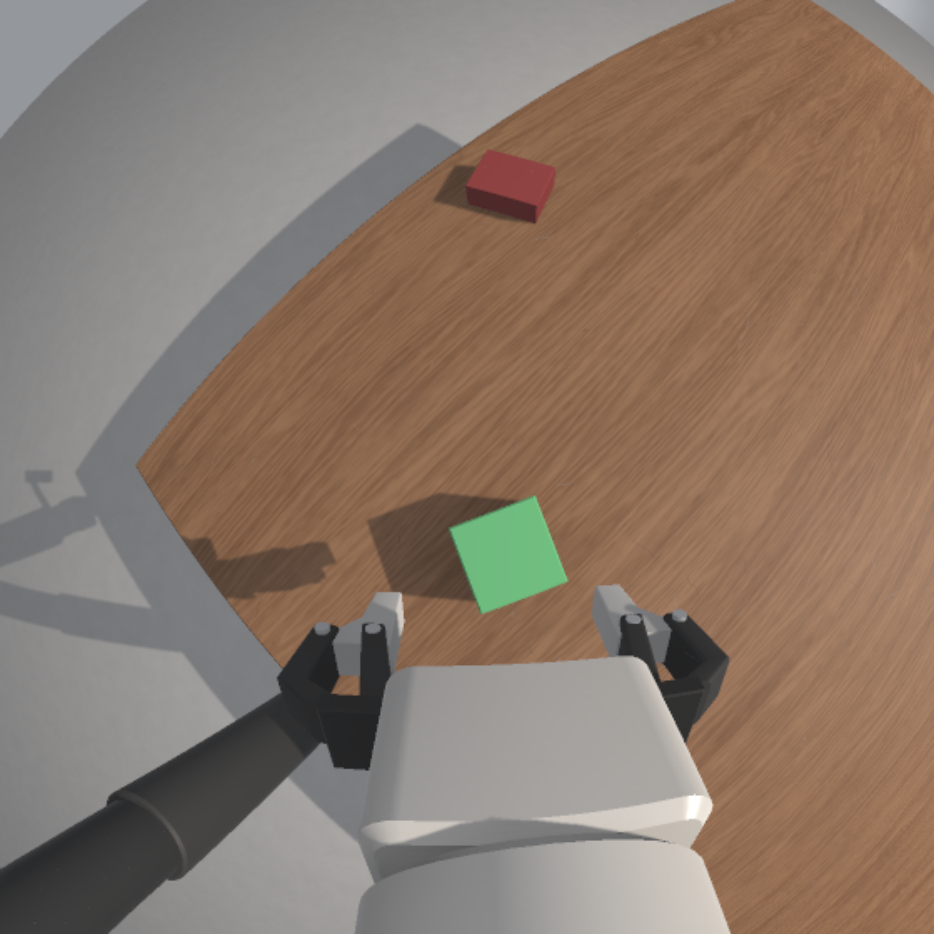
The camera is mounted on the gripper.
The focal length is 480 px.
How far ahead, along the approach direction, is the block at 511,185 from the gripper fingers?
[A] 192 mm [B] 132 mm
A

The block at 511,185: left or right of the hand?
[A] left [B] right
B

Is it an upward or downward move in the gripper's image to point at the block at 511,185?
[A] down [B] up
B

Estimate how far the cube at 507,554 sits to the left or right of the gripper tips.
10 mm to the right.

